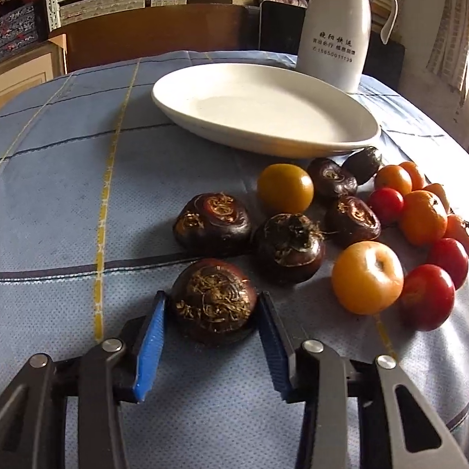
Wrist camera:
Q1. A gripper sweeps horizontally across the image from the right edge to the left edge. Which does it pass first, the white thermos jug or the dark fruit near x=214, y=299?
A. the white thermos jug B. the dark fruit
A1. A

Q2. Taking x to grow rightward, would the offset dx = x_object - x_centre for the white thermos jug be positive or negative?
A. positive B. negative
A2. A

Q3. Which of the dark fruit near x=214, y=299 or the white thermos jug could a straight wire from the camera reach only using the longer length?
A. the dark fruit B. the white thermos jug
A3. B

Q4. Suppose a lens blur is added that grows stronger with distance from the camera. Which of the dark fruit near x=214, y=299 or the white thermos jug would be more blurred?
A. the white thermos jug B. the dark fruit
A4. A

